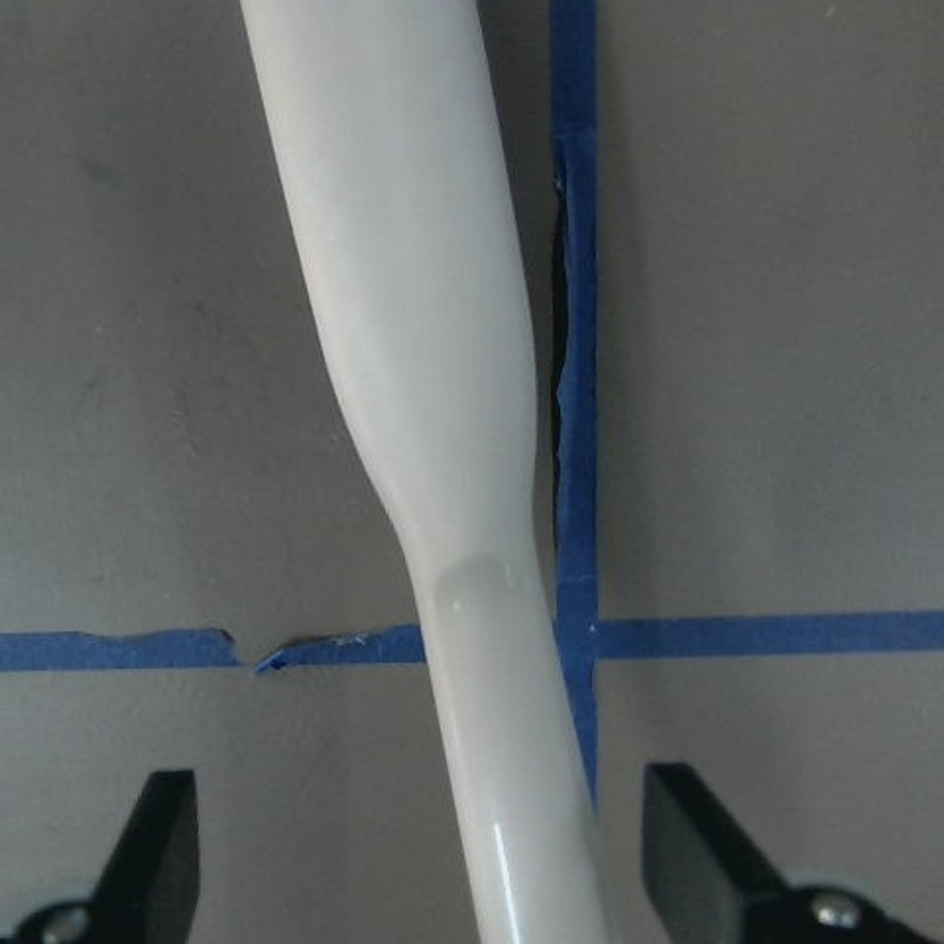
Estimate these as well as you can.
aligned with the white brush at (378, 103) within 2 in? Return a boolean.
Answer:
false
